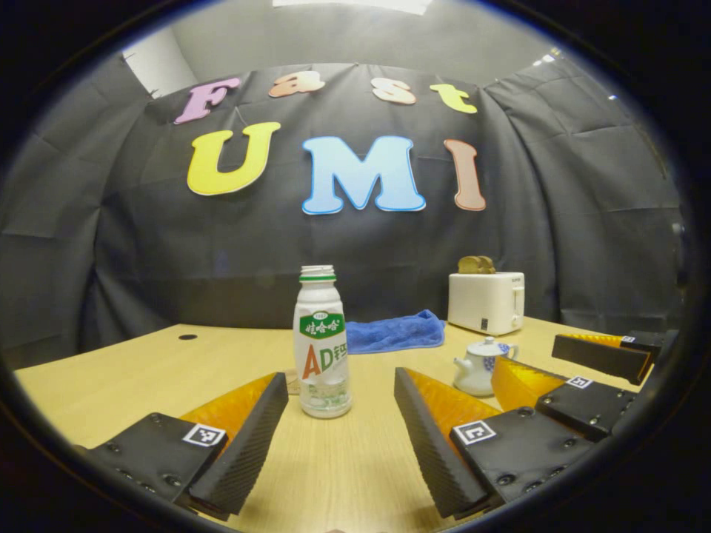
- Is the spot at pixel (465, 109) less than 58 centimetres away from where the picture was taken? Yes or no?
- No
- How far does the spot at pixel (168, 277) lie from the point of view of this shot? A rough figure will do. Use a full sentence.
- The spot at pixel (168, 277) sits 64 centimetres from the camera.
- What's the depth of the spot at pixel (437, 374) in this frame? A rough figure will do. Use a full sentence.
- From the viewpoint of this photo, the spot at pixel (437, 374) is 35 centimetres away.
